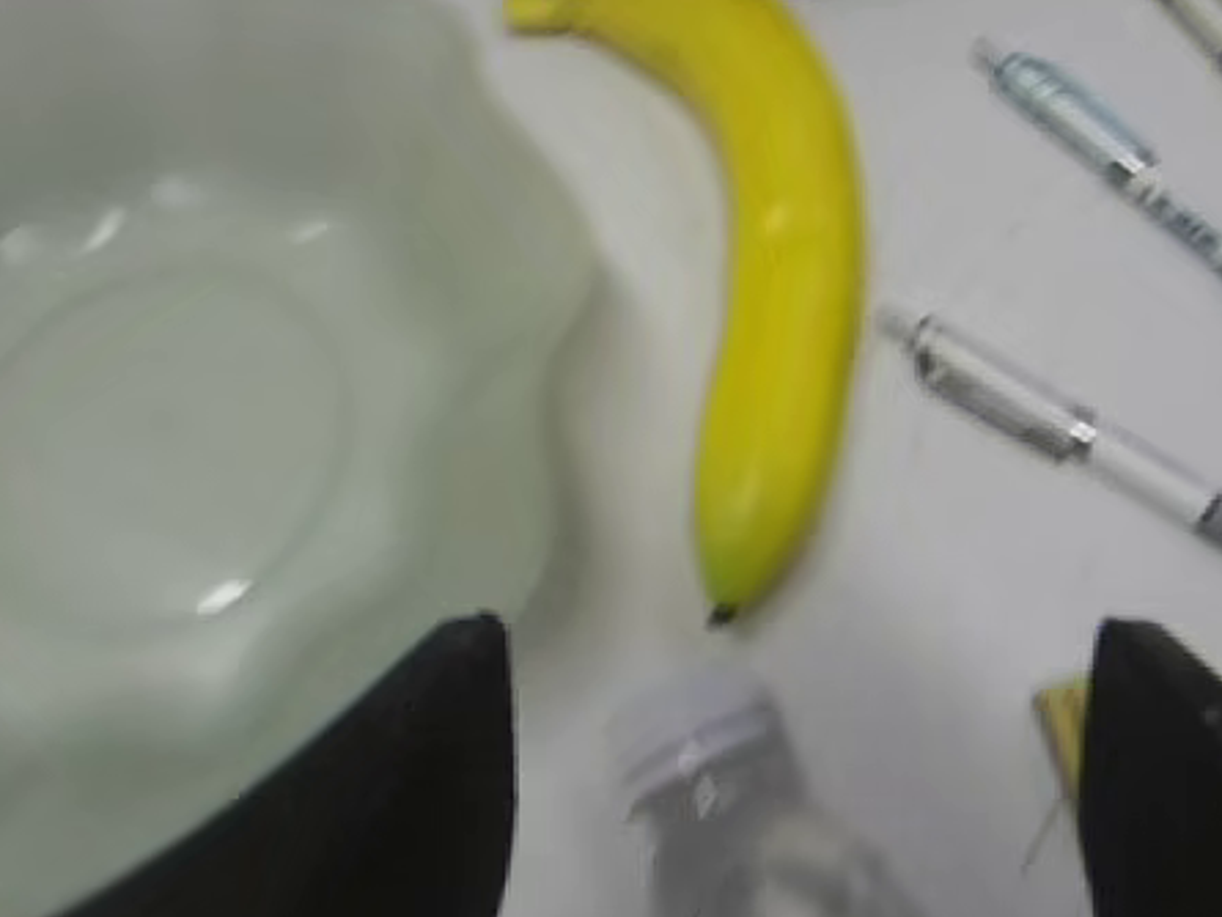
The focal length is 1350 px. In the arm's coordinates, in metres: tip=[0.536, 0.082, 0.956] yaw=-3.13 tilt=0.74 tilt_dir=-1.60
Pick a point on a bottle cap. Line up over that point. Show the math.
Bottle cap: at (687, 734)
Going straight down, the gripper lands at: (752, 822)
Offset right in the image ≈ -0.013 m
Offset up in the image ≈ 0.016 m
Image right, in the arm's axes = (cos(yaw), sin(yaw)) = (cos(-3.13), sin(-3.13)) = (-1.000, -0.012)
Image up, in the arm's axes = (-sin(yaw), cos(yaw)) = (0.012, -1.000)
Move = offset right · image right + offset up · image up = -0.013 · (-1.000, -0.012) + 0.016 · (0.012, -1.000) = (0.013, -0.016) m
New position = tip + move = (0.536, 0.082) + (0.013, -0.016) = (0.549, 0.066) m
Distance to move = √(0.013² + (-0.016)²) = 0.021 m
Already lined up (within 0.02 m)? 0.021 ≥ 0.02, so no
